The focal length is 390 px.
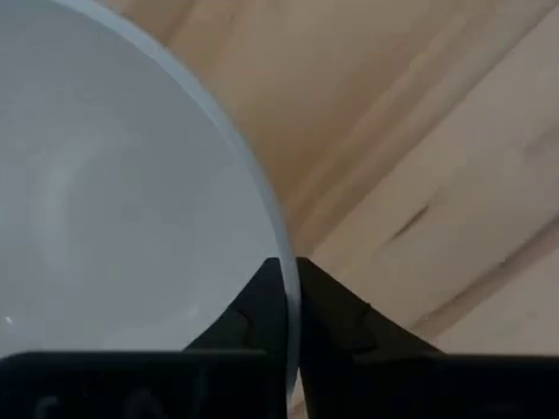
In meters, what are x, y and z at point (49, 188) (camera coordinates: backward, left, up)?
(-0.129, 0.079, 0.007)

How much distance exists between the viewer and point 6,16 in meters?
0.098

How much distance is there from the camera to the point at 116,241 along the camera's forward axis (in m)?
0.133

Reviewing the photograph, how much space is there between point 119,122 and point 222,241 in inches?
1.89

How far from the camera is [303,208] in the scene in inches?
7.19

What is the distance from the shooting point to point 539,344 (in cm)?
17.4

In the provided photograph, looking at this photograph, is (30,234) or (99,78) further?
(30,234)

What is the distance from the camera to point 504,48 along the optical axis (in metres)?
0.154

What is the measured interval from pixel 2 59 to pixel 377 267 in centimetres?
16.1

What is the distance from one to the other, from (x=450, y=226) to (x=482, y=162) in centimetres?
3.0

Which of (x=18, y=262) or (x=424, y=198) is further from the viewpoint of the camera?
(x=424, y=198)

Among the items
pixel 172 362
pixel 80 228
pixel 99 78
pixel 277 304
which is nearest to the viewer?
pixel 172 362

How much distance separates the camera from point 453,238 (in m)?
0.172

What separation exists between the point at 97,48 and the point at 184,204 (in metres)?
0.050

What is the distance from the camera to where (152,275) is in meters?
0.134

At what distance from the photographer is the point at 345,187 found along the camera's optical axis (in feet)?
0.581

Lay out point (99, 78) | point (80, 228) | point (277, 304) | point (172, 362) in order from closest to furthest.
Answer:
point (172, 362) < point (277, 304) < point (99, 78) < point (80, 228)

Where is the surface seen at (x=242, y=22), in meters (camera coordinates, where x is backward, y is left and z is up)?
(-0.171, 0.017, 0.083)

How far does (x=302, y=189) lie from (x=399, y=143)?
4.7cm

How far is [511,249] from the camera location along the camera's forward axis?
0.168 m

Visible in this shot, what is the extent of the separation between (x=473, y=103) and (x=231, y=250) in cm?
11.6

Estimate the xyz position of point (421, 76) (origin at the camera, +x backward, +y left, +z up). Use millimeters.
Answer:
(-162, -58, 55)

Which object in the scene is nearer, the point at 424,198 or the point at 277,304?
the point at 277,304
